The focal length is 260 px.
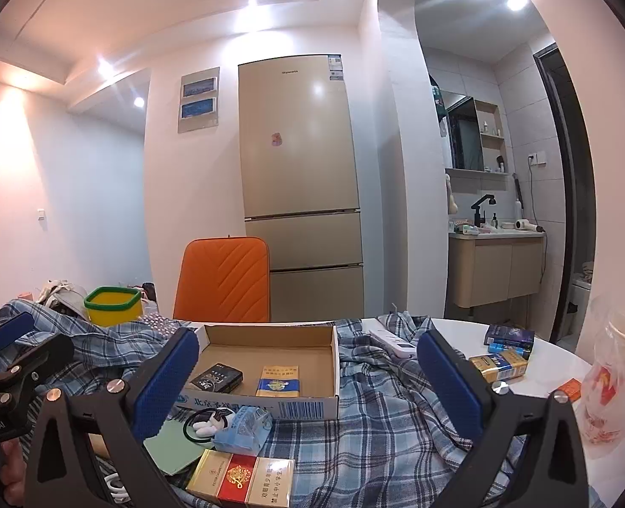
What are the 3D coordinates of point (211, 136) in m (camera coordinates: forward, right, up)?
(1.581, -0.695, 0.817)

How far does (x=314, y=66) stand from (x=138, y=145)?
124.25 inches

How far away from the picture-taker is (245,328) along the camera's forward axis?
43.5 centimetres

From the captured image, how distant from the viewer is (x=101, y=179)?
2265 mm

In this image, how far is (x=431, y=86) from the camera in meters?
1.16

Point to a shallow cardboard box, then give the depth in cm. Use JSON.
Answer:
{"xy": [265, 402], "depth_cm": 25.1}

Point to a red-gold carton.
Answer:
(243, 481)

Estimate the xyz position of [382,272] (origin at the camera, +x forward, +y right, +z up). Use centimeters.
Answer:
(174.5, 48.1, -12.5)

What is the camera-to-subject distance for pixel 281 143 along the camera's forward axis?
3.617ft

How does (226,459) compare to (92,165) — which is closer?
(226,459)

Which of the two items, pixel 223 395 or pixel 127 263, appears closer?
pixel 223 395

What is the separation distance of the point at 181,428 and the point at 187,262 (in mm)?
674

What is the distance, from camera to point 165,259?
1718 mm

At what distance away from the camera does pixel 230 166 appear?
5.307ft

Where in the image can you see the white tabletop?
[531, 386]

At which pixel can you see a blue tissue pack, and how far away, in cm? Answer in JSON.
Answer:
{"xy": [243, 431], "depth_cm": 19.4}

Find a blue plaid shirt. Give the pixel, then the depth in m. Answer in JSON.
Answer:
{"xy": [374, 409], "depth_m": 0.267}

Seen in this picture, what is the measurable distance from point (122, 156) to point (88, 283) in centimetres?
168.4

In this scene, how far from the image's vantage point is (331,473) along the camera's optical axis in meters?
0.17

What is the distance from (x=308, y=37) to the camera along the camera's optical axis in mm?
1462

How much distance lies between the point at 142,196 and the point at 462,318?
4.01 metres

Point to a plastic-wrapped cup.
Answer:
[616, 379]
